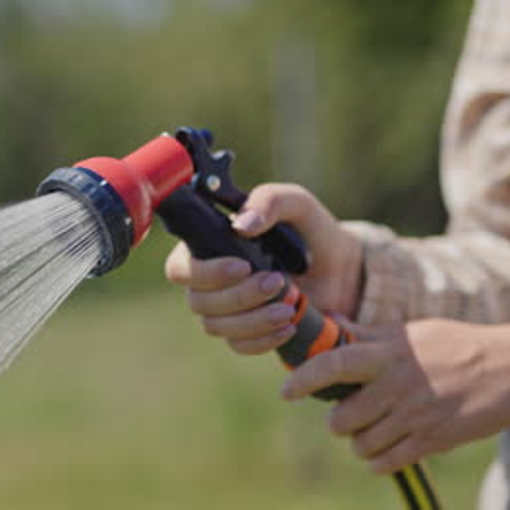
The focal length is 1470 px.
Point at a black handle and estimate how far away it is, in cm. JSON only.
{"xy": [230, 244], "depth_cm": 82.2}
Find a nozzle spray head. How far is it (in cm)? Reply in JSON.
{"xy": [124, 192], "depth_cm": 74.2}
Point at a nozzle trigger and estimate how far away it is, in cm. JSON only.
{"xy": [236, 199], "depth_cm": 84.5}
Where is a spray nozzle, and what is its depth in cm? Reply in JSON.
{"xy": [169, 196], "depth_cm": 79.9}
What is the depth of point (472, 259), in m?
0.95
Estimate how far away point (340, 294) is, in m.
0.94
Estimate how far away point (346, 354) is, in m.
0.83
